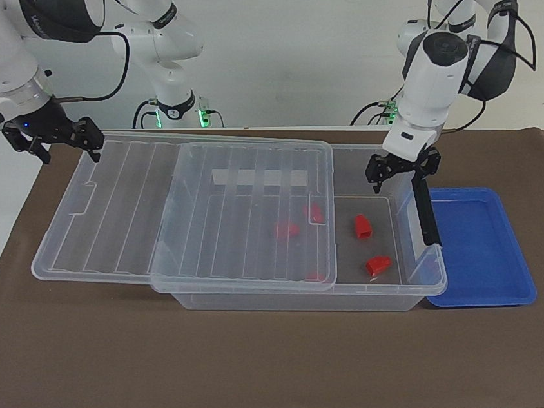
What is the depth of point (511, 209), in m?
1.082
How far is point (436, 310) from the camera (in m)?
0.907
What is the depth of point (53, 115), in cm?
62.7
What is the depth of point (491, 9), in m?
0.728
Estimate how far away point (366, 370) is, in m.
0.836
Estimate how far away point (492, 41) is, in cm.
66.6
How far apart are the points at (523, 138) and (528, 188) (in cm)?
20.7
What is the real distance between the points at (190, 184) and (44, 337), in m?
0.455
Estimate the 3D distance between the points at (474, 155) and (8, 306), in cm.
128.4
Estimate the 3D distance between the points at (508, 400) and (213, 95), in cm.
166.3
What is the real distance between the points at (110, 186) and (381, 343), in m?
0.689
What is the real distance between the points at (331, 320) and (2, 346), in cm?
71.1
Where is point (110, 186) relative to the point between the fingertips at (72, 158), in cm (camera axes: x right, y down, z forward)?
1.6, 4.7, 11.9
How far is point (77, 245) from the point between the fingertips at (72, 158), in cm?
17.3
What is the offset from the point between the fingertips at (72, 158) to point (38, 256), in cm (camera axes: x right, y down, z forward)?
-6.5, 18.7, 0.2
